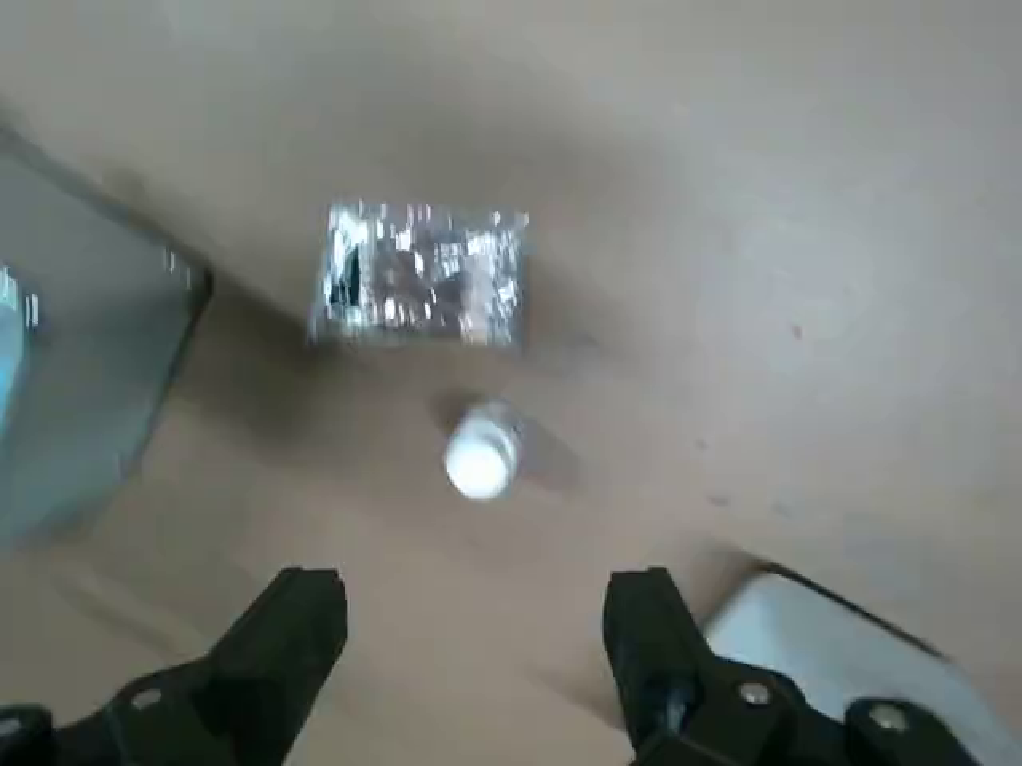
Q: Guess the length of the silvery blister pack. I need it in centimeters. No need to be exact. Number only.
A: 12
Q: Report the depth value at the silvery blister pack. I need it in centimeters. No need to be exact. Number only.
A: 34
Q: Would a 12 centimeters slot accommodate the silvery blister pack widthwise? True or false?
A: True.
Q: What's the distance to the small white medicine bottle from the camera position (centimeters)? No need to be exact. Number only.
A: 30
